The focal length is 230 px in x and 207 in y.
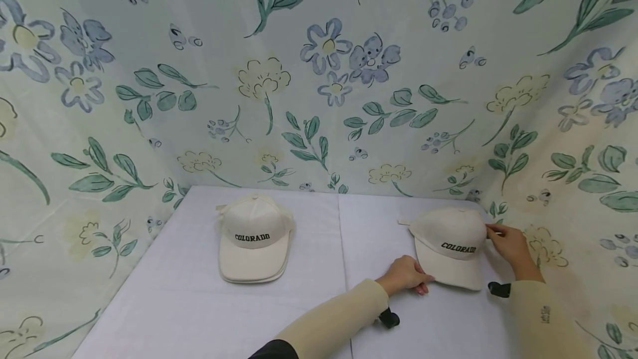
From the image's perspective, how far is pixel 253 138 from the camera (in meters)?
0.650

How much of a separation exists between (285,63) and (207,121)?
0.261 m

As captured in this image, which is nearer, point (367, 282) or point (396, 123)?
point (367, 282)

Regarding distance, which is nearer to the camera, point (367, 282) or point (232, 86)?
point (367, 282)

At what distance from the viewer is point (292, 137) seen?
64.3 cm

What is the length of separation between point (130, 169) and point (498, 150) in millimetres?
983

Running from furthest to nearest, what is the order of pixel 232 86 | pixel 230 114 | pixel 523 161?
pixel 523 161, pixel 230 114, pixel 232 86

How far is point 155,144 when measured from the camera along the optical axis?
65.4 centimetres

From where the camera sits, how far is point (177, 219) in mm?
685

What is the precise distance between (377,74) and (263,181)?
48.6 centimetres

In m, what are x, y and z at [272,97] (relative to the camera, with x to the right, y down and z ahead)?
(-0.100, -0.217, 0.561)

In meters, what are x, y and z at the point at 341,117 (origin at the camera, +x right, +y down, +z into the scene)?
(0.069, -0.178, 0.604)

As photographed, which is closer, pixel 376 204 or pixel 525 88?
pixel 525 88

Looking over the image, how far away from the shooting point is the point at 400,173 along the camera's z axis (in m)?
0.738

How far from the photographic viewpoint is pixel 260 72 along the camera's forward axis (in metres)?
0.513

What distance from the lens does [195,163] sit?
2.383ft

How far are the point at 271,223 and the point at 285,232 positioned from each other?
0.062m

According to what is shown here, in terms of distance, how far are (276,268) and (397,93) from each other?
1.794 feet

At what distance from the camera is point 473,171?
0.730m

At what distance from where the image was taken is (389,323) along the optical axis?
48.4 centimetres

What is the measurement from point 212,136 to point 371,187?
52.1 cm

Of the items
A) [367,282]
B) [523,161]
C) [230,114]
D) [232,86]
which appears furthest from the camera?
[523,161]

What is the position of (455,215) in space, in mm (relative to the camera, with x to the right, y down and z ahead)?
(376, 109, 627)
